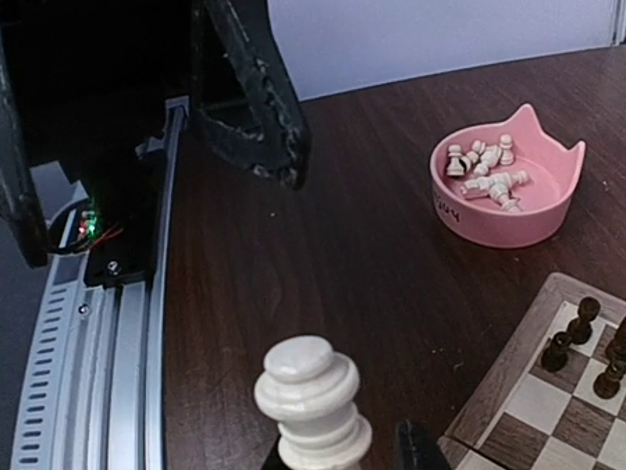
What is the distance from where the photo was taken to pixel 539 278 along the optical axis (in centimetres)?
32.9

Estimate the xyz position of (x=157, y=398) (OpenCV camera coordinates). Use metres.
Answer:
(-0.110, 0.117, 0.311)

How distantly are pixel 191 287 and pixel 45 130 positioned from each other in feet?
0.87

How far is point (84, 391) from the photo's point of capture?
318 millimetres

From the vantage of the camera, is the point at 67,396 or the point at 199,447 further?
the point at 67,396

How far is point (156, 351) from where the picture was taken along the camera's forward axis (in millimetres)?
341

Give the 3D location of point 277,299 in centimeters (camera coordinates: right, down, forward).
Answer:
(-2.7, 5.0, 36.2)

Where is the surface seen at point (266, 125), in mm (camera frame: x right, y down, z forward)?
(-10, -24, 102)

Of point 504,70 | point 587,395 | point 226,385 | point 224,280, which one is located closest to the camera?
point 587,395

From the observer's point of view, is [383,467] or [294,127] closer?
[294,127]

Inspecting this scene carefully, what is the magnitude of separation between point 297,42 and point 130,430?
1.619 feet

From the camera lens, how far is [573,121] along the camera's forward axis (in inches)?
18.33

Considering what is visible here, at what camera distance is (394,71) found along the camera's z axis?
63.4 cm

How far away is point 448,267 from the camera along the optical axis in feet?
1.16

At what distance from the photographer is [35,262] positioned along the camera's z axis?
0.07m

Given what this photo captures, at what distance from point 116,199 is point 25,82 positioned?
0.32 m

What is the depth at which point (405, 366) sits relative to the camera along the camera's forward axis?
11.87 inches

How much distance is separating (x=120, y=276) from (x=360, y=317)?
21.1 cm

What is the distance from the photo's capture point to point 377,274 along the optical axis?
14.28 inches

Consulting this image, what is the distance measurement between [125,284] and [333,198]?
0.670ft

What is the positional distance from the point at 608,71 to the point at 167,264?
0.61m

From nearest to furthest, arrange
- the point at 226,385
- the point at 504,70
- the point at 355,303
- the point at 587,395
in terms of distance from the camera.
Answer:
the point at 587,395
the point at 226,385
the point at 355,303
the point at 504,70

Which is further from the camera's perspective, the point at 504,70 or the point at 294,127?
the point at 504,70
